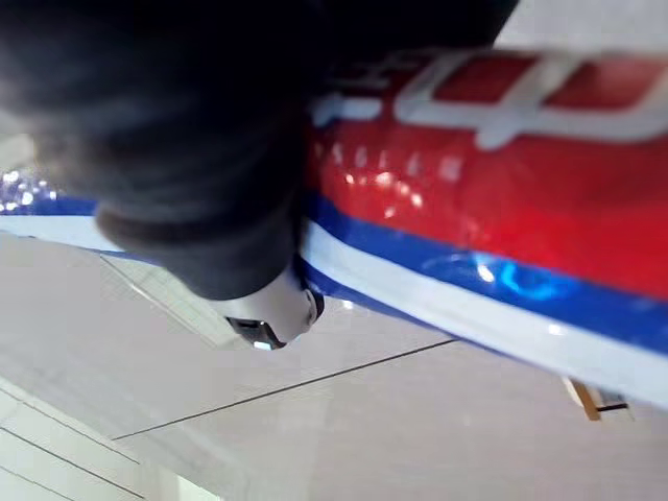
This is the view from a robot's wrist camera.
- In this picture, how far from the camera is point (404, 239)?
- Point (404, 239) sits about 0.063 metres away.
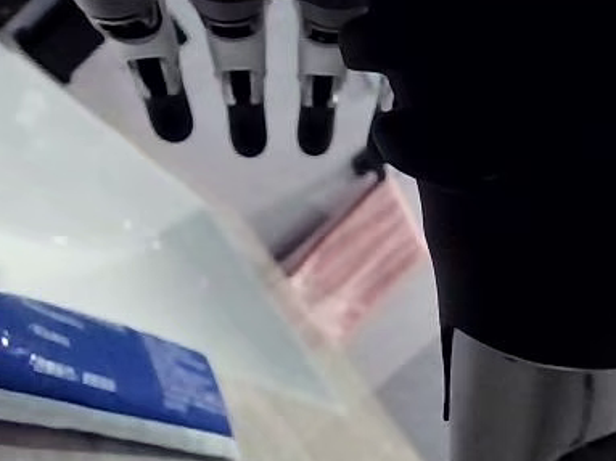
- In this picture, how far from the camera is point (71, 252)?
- Point (71, 252) sits about 0.479 metres away.
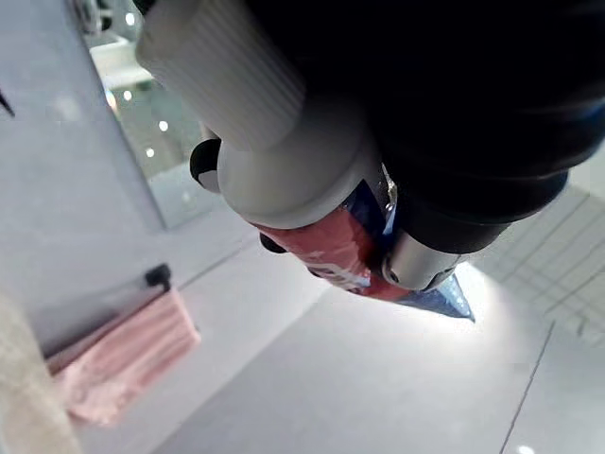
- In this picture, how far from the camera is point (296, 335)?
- Point (296, 335) sits about 1.283 metres away.
